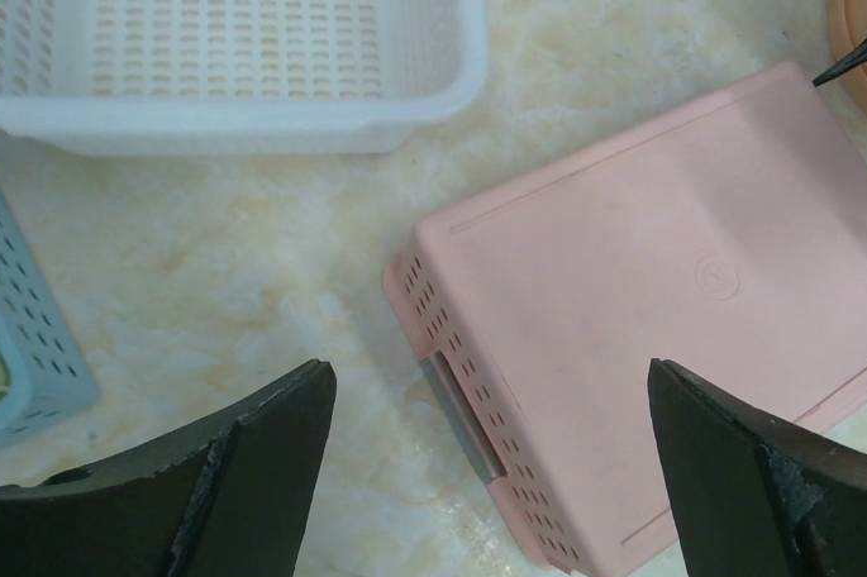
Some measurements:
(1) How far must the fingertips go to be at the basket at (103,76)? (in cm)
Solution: 33.7
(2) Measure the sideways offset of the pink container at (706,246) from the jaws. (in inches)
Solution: 4.5 to the right
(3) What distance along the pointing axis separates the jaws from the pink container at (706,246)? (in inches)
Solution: 5.0
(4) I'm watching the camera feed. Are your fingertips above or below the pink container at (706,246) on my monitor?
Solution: below
